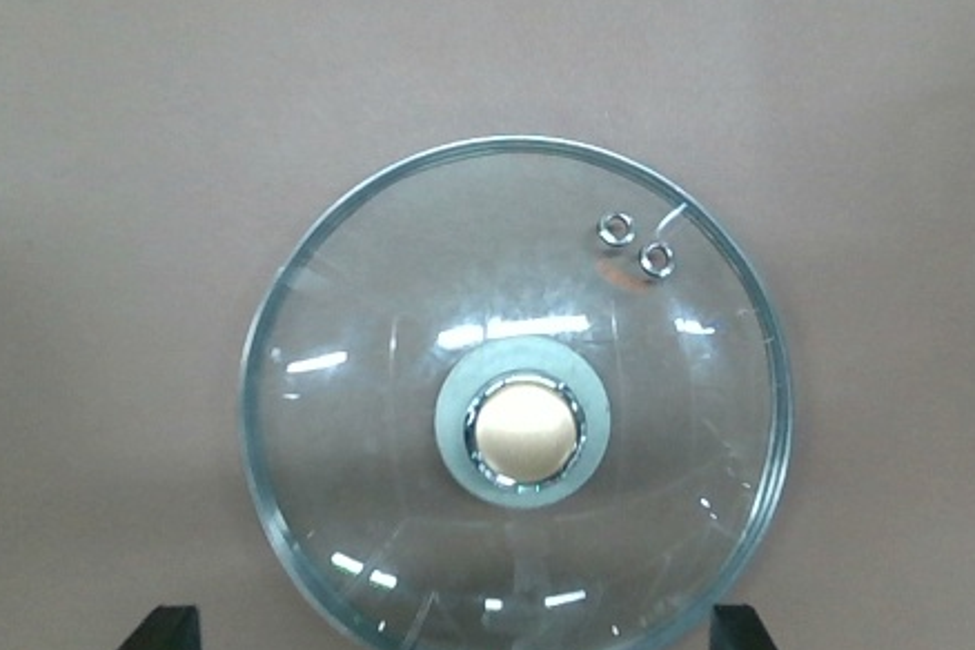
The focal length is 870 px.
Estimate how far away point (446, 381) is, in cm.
36.0
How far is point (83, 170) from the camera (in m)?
0.37
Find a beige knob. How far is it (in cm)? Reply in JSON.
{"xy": [528, 428], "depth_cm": 33.2}
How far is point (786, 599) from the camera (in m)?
0.38
